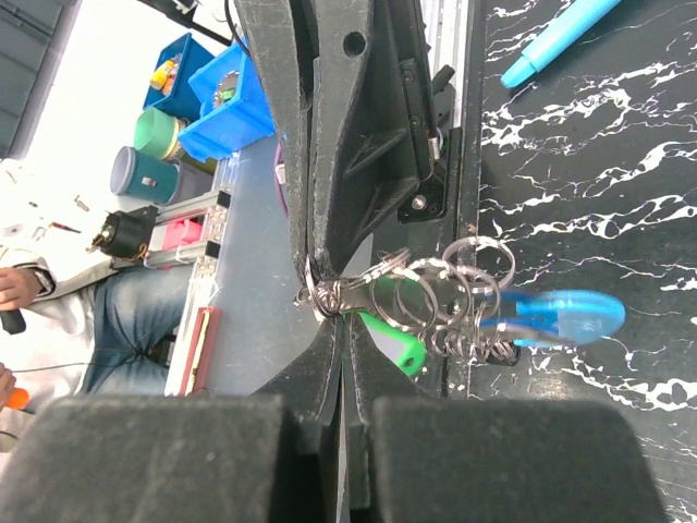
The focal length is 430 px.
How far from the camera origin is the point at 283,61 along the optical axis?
0.15 m

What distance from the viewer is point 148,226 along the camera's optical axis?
40.32 inches

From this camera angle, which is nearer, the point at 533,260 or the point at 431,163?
the point at 431,163

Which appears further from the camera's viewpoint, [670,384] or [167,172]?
[167,172]

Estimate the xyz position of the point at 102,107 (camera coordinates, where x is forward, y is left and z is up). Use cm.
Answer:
(218.4, 127.2, 81.9)

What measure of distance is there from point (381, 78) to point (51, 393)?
1.09 m

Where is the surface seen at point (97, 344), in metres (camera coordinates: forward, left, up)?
(1.001, 0.595, -0.187)

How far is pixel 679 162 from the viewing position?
0.39 metres

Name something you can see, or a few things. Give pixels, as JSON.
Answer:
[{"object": "keyring", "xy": [457, 294]}]

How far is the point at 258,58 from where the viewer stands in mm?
155

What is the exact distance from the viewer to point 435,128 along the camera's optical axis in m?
0.19

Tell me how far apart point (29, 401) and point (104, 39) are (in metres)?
2.02

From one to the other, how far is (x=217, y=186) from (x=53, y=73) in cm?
168.1

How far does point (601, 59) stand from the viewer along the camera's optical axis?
0.47 metres

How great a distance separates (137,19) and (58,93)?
0.65 meters

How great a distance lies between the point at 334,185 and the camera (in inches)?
5.36

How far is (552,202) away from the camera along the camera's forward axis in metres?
0.46
